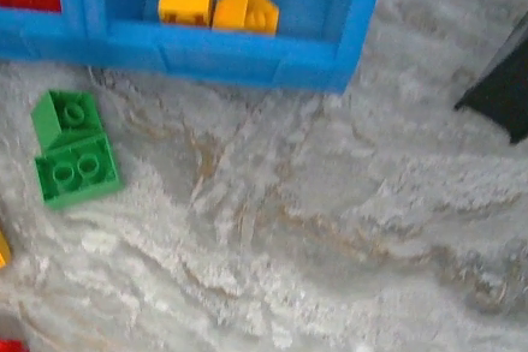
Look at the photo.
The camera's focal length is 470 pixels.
Q: Would a gripper starting at the left edge of the image have less or more risk of hitting the green lego at (78, 172) than one at the right edge?
A: more
Q: After an up-down flip of the picture, where would the orange lego at (185, 1) sit relative to the green lego at (78, 172): left or right?
A: right
Q: If you crop this photo a little at a time from the top edge, which of the orange lego at (185, 1) or the green lego at (78, 172) gets cut off first?
A: the orange lego
